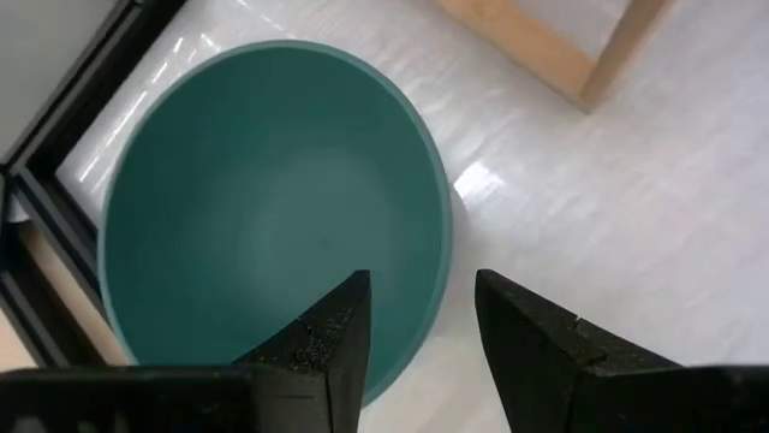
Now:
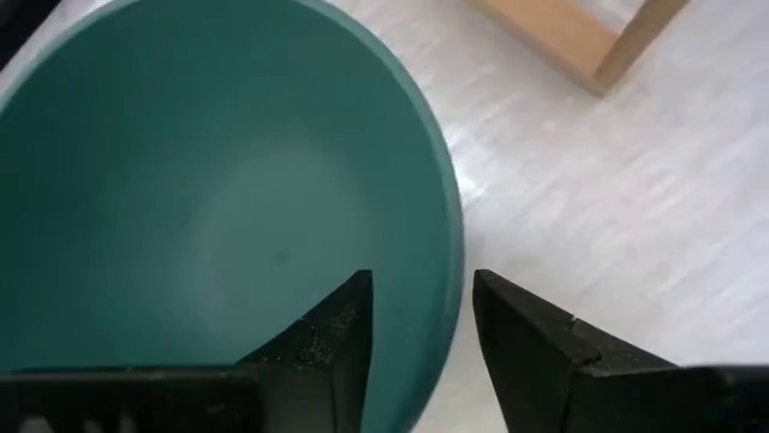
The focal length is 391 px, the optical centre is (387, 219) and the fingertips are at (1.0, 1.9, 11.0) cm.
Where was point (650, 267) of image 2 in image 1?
[630, 258]
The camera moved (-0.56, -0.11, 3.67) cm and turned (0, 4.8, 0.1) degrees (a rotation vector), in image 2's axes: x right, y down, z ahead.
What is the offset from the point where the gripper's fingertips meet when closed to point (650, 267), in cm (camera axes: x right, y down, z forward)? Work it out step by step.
Same point in image 1: (630, 258)
Lens distortion: small
With the camera's turn undone = (630, 258) rotated by (0, -4.8, -0.1) degrees = (587, 256)
Disparity in x = 587 - 650 = -63 px
Pixels from centre = 587 - 387 = 200 px
Depth = (focal length * move right - pixels from centre * move ahead) / disparity = (391 * (-0.56) - 200 * 3.67) / (-63) = (-218.96 - 734) / (-63) = -952.96 / (-63) = 15.1 cm
Right of the camera: about 10.3 cm
Down from the camera: about 1.9 cm
From the fingertips = (right, down, depth) - fingertips = (10.3, 1.9, 15.1) - (1.0, 1.9, 11.0) = (9.3, 0.0, 4.1) cm
Would the fingertips close on that exact spot? no
